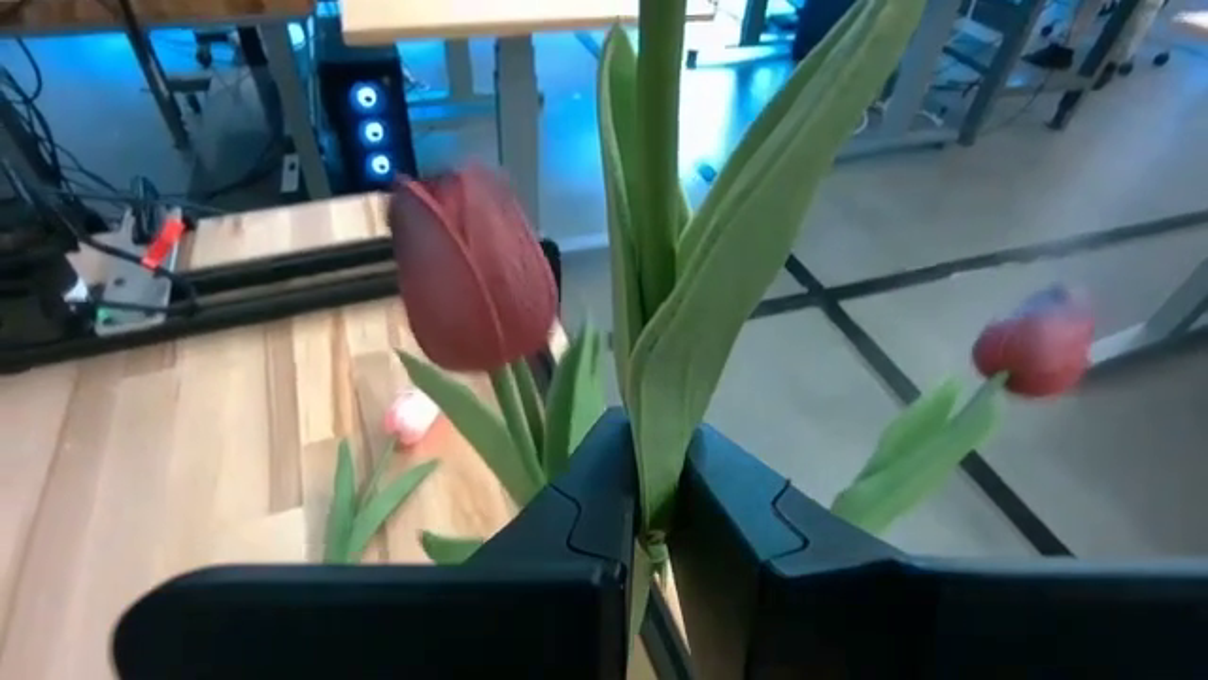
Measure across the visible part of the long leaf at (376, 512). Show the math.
Real size: about 7.1 cm
Opposite edges: (347, 548), (416, 465)
Size in pixels = sqrt((416 - 347)^2 + (548 - 465)^2) = 108 px
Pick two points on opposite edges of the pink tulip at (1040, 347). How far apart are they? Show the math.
Real size: about 2.8 cm
Opposite edges: (1015, 311), (1068, 387)
Size in pixels = sqrt((1068 - 1015)^2 + (387 - 311)^2) = 93 px
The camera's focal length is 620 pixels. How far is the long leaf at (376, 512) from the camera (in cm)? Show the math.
Distance from the camera = focal length * real size / size in pixels = 620 * 7.1 / 108 = 40.8 cm
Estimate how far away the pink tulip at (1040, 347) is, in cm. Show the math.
Distance from the camera = focal length * real size / size in pixels = 620 * 2.8 / 93 = 18.7 cm
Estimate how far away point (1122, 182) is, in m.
2.535
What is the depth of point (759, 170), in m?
0.081
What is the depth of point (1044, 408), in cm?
164.3
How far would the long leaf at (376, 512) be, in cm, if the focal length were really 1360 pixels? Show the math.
Distance from the camera = focal length * real size / size in pixels = 1360 * 7.1 / 108 = 89.4 cm
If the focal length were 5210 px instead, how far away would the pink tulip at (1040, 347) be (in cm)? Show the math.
Distance from the camera = focal length * real size / size in pixels = 5210 * 2.8 / 93 = 156.9 cm
